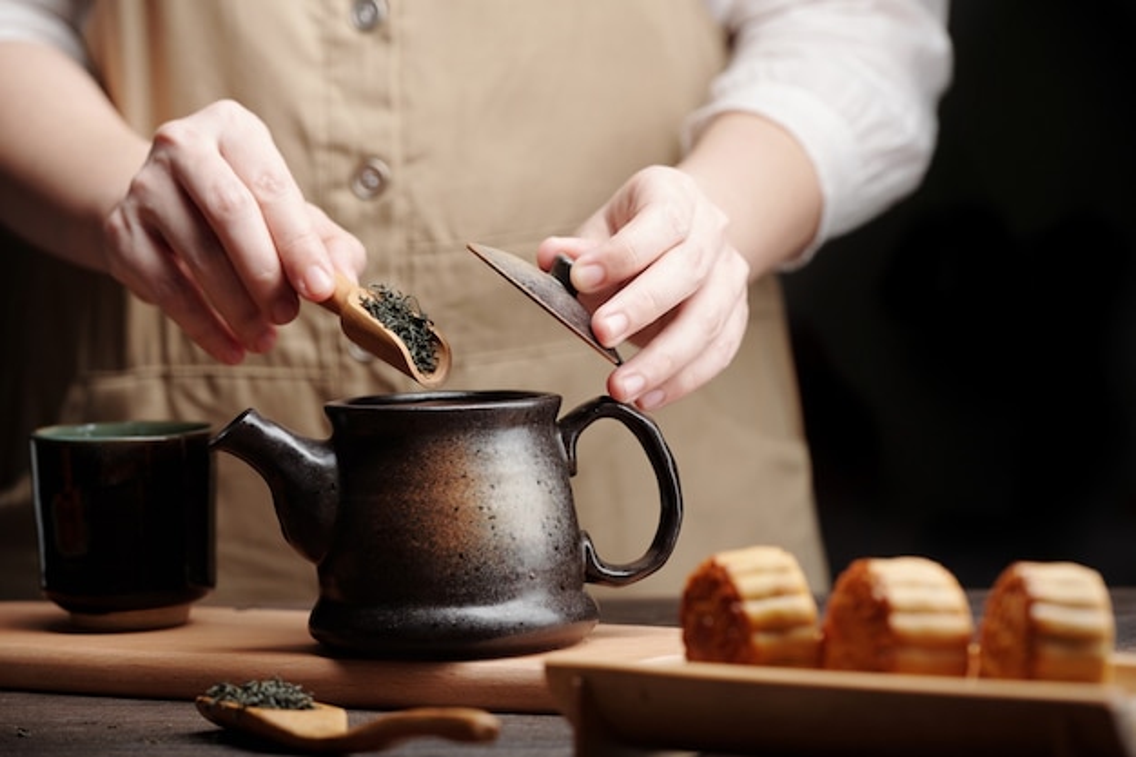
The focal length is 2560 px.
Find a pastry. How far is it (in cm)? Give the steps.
Position in the image: (897, 619)
Edges: (824, 616), (973, 623)
Span in the image = √((973 - 824)² + (623 - 616)²) = 149 px
Physical span ≈ 5.2 cm
Distance = focal length · physical span / span in the image = 2560 · 5.2 / 149 = 89.3 cm
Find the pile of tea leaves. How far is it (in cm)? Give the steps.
Position in the image: (264, 694)
Edges: (205, 692), (311, 698)
Span in the image = √((311 - 205)² + (698 - 692)²) = 106 px
Physical span ≈ 4.1 cm
Distance = focal length · physical span / span in the image = 2560 · 4.1 / 106 = 99.0 cm
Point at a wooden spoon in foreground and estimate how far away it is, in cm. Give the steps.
Position in the image: (338, 730)
Edges: (200, 712), (498, 730)
Span in the image = √((498 - 200)² + (730 - 712)²) = 299 px
Physical span ≈ 11.1 cm
Distance = focal length · physical span / span in the image = 2560 · 11.1 / 299 = 95.0 cm
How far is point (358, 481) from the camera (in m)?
1.078
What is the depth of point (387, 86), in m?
1.473
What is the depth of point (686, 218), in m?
1.207
